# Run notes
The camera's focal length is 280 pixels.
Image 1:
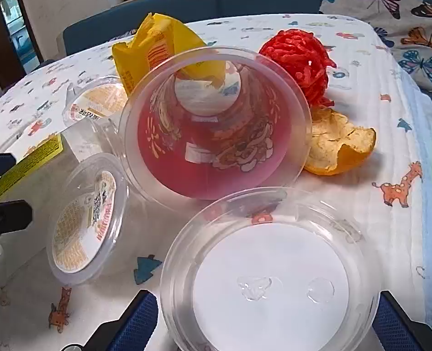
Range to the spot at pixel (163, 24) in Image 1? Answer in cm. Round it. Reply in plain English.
Seen from the camera, the spot at pixel (163, 24) in Image 1 lies at a depth of 19 centimeters.
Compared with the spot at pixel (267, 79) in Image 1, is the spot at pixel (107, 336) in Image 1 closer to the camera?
yes
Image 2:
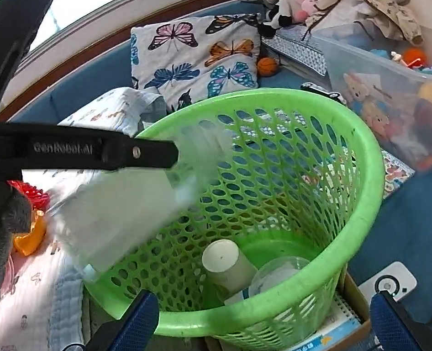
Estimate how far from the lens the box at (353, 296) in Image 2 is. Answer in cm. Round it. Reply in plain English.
The box at (353, 296) in Image 2 is at a depth of 31 centimeters.
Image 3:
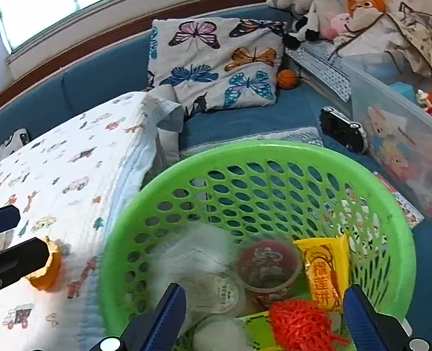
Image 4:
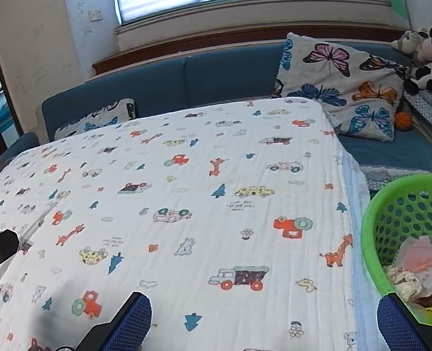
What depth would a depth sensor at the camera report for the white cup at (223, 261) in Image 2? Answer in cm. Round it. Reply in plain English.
From the lens, the white cup at (223, 261) in Image 2 is about 32 centimeters away.
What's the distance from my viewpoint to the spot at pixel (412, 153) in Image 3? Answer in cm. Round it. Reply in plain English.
The range from the camera to the spot at pixel (412, 153) in Image 3 is 48 centimeters.
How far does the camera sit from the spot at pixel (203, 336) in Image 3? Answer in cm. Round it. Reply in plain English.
The camera is separated from the spot at pixel (203, 336) in Image 3 by 26 centimeters.
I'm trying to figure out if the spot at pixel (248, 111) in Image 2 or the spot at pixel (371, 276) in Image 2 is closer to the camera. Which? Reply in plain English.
When the spot at pixel (248, 111) in Image 2 and the spot at pixel (371, 276) in Image 2 are compared by distance to the camera, the closer is the spot at pixel (248, 111) in Image 2.
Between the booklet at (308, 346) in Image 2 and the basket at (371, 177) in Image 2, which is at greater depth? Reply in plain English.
Of the pair the booklet at (308, 346) in Image 2 and the basket at (371, 177) in Image 2, the one farther out is the booklet.
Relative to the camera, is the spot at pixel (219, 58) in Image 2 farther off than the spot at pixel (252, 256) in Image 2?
yes
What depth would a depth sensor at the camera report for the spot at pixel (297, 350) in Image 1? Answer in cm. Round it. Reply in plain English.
The z-distance from the camera to the spot at pixel (297, 350) in Image 1 is 10 centimeters.
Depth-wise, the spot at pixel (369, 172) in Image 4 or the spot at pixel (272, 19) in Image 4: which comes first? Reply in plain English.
Comparing how far the spot at pixel (369, 172) in Image 4 and the spot at pixel (272, 19) in Image 4 are from the camera, the nearer is the spot at pixel (369, 172) in Image 4.
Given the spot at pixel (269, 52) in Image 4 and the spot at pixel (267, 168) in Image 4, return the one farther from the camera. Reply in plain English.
Of the spot at pixel (269, 52) in Image 4 and the spot at pixel (267, 168) in Image 4, the camera is farther from the spot at pixel (269, 52) in Image 4.
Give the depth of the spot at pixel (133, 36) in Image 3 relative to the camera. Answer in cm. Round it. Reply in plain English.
Along the camera's viewing axis, the spot at pixel (133, 36) in Image 3 is 130 centimeters out.
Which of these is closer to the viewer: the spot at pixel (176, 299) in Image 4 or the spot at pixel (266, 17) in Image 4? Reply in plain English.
Between the spot at pixel (176, 299) in Image 4 and the spot at pixel (266, 17) in Image 4, the one closer to the camera is the spot at pixel (176, 299) in Image 4.
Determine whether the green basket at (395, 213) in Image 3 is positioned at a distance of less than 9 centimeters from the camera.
no
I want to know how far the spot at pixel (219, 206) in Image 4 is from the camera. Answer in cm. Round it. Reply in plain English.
The distance from the camera to the spot at pixel (219, 206) in Image 4 is 35 centimeters.
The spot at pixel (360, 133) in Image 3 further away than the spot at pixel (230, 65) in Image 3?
no
